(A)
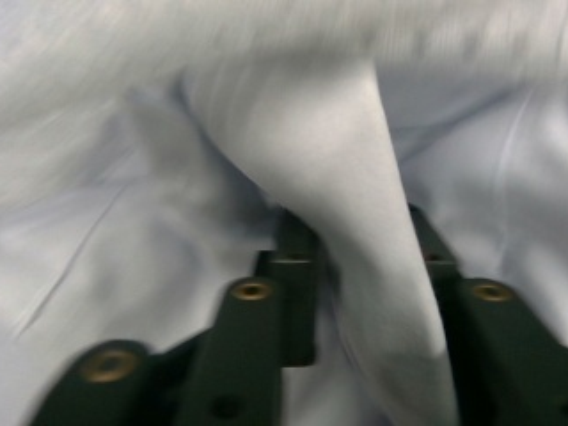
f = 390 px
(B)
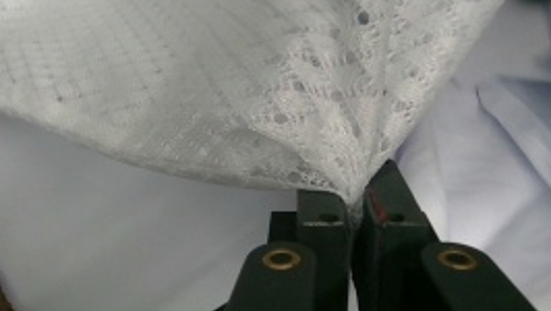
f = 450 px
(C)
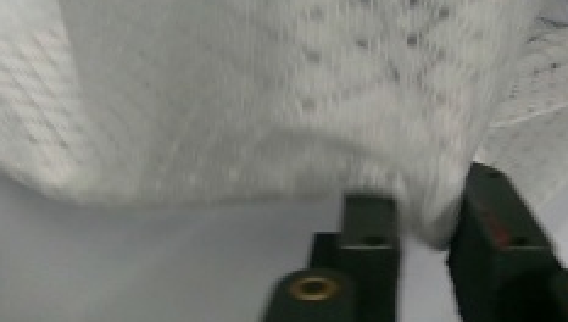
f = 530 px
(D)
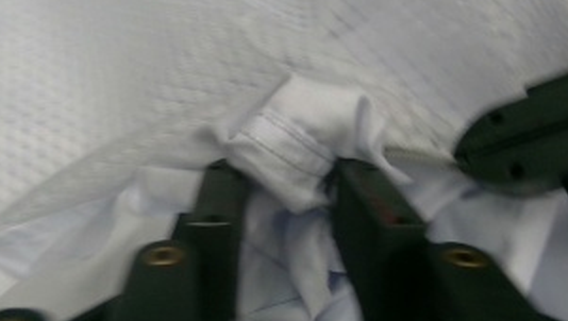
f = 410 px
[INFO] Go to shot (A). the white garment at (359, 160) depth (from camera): 89 millimetres
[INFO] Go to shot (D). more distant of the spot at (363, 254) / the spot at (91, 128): The spot at (91, 128)
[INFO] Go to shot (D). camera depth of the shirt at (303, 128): 100 millimetres
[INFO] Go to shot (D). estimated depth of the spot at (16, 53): 187 millimetres
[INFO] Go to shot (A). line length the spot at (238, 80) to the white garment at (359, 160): 38 millimetres
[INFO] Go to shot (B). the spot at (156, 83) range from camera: 169 millimetres
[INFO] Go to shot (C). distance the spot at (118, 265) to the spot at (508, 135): 126 millimetres
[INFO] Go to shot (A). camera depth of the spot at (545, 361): 53 millimetres
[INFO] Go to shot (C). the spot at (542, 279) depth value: 66 millimetres
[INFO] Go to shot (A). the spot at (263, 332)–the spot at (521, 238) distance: 138 millimetres
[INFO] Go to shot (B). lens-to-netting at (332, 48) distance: 108 millimetres
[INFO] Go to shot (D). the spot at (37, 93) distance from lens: 182 millimetres
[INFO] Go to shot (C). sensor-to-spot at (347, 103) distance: 92 millimetres
